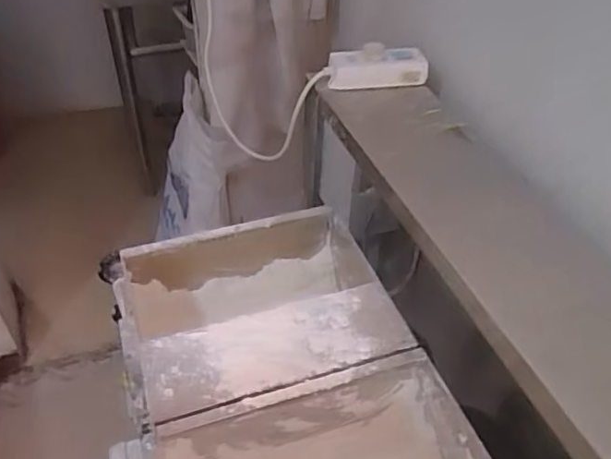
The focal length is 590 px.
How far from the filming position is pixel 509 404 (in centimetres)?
90.8

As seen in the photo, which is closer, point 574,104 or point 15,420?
point 574,104

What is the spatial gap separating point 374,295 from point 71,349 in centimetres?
129.5

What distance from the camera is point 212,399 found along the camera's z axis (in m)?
0.56

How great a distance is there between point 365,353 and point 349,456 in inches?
5.55

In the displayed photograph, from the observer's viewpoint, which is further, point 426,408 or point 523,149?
point 523,149

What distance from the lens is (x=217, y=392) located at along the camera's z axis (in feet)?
1.86

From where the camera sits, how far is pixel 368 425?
68.0 cm

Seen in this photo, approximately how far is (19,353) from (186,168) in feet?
2.31

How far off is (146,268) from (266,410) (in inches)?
10.62

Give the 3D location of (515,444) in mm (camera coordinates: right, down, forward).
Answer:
(287, 294, 794)

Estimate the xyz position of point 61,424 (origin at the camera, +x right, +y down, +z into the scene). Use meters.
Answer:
(-0.678, 0.541, 1.617)

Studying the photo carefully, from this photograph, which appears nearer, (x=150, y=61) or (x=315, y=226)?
(x=315, y=226)

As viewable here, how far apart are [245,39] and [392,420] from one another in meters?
0.82

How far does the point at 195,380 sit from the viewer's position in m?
0.58

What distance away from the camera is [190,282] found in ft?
2.56

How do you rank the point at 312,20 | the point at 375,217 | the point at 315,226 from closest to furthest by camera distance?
the point at 315,226 < the point at 375,217 < the point at 312,20

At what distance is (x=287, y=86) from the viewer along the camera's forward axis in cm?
129.3

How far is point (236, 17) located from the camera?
45.02 inches

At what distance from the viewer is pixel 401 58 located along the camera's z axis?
87.8cm

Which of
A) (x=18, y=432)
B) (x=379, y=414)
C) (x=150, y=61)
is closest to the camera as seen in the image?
(x=379, y=414)

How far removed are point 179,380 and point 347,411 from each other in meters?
0.20

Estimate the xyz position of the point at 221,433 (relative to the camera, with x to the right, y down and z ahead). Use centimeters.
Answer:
(-8.7, 21.0, 59.8)
